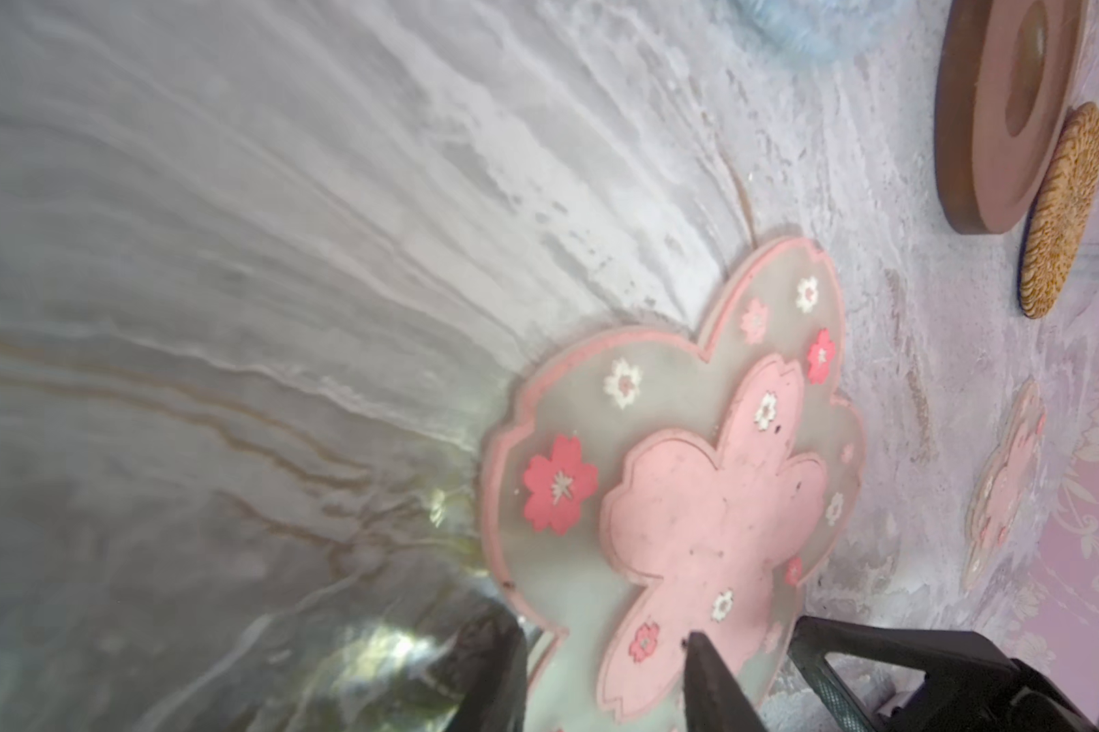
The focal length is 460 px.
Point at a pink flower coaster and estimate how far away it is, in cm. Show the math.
Pixel: (1014, 463)
Opposite edges: (963, 576), (1042, 401)
Size in the image = √((1042 − 963)² + (576 − 401)²) = 192 px
Physical size ≈ 15.0 cm
Distance from the camera = focal length × physical size ÷ size in the image = 460 × 15.0 ÷ 192 = 35.9 cm
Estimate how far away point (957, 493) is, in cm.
28.3
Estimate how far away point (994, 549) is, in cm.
39.6
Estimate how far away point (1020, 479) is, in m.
0.379
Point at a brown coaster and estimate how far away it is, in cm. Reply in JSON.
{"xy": [1059, 217], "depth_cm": 25.6}
